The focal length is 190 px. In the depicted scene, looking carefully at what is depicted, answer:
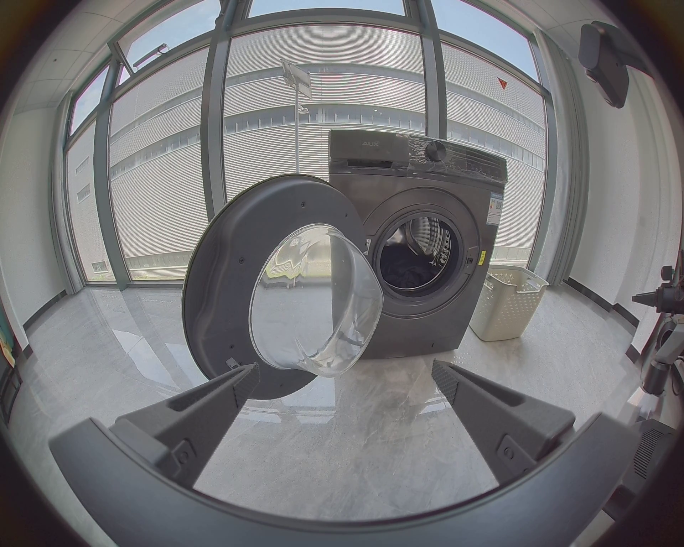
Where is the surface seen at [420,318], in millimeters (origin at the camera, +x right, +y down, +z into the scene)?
(303, 176, 663)

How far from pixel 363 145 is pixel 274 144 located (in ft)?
3.046

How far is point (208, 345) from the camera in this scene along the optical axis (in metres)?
0.195

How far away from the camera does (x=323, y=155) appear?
1.070 metres

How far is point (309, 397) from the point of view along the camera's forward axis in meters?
0.597

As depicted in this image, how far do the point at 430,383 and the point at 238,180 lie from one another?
1.599m

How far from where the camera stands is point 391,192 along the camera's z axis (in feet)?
1.565

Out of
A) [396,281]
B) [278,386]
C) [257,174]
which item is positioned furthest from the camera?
[257,174]

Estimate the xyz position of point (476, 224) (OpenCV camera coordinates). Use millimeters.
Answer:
(446, -160, 515)

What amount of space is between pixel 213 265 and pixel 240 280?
3.8 centimetres

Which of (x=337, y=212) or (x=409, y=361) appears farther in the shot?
(x=409, y=361)

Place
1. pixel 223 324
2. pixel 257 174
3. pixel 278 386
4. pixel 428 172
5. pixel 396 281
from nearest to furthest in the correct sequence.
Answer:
pixel 223 324 → pixel 278 386 → pixel 428 172 → pixel 396 281 → pixel 257 174

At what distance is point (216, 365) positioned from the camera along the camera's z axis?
0.676 feet

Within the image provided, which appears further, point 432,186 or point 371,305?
point 432,186

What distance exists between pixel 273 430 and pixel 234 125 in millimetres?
1663

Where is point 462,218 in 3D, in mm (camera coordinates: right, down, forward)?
(390, -173, 513)

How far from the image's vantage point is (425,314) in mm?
657

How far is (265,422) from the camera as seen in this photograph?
49.1cm

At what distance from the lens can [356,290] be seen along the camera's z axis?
0.386 meters

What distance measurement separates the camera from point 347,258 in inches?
14.66

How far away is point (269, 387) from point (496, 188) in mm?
824

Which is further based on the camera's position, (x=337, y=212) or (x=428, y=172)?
(x=428, y=172)

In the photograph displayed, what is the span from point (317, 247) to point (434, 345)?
708 millimetres
